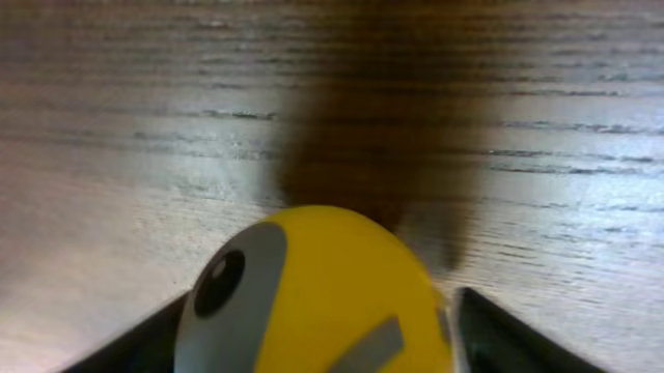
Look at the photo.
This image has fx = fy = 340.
Looking at point (x=244, y=42) and point (x=610, y=292), what sits nearer the lens is point (x=244, y=42).
Out of point (x=408, y=298) and point (x=588, y=284), closest to the camera is point (x=408, y=298).
Between point (x=610, y=292) and point (x=439, y=266), the distance is 0.05 m.
Measured point to point, point (x=244, y=42) and point (x=588, y=284) are 0.11 m apart.
Measured from the camera, point (x=591, y=268) is 0.09 m away.
